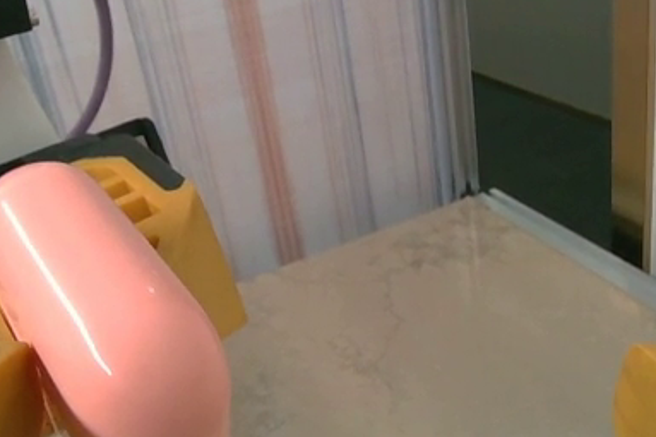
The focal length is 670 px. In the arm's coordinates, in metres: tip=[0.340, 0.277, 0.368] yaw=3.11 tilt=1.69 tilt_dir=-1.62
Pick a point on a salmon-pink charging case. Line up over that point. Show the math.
Salmon-pink charging case: pixel (131, 353)
Where the gripper would land: below the picture
Gap right in the picture ≈ -0.024 m
Gap up in the picture ≈ -0.009 m, ignoring height (the point only appears above the landing spot because of the viewpoint)
Picture right, in the arm's axes = (cos(yaw), sin(yaw)) = (cos(3.11), sin(3.11)) = (-1.000, 0.032)
Picture up, in the arm's axes = (-sin(yaw), cos(yaw)) = (-0.032, -1.000)
Move = gap right * picture right + gap up * picture up = -0.024 * (-1.000, 0.032) + (-0.009) * (-0.032, -1.000) = (0.024, 0.008) m
Goal = tip + move = (0.340, 0.277) + (0.024, 0.008) = (0.364, 0.285) m
Distance to move = sqrt(0.024^2 + 0.008^2) = 0.025 m
Lined up to begin with (within 0.02 m)? 0.025 >= 0.02, so no
